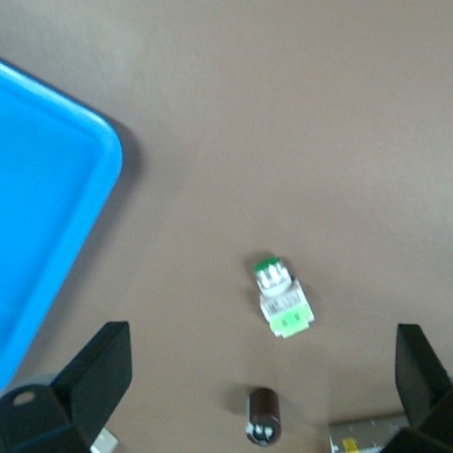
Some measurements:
Left or right of the gripper: the capacitor near column 262, row 405? For alignment with the capacitor near column 262, row 405, the direction of travel is left.
How far forward until the jaws are level with the capacitor near column 262, row 405? The axial distance from the jaws to the capacitor near column 262, row 405 is 21 cm.
Which one, up or down in the camera frame, makes the tool point straight at the capacitor near column 262, row 405? Pointing the TCP at the capacitor near column 262, row 405 means moving it in the image down.
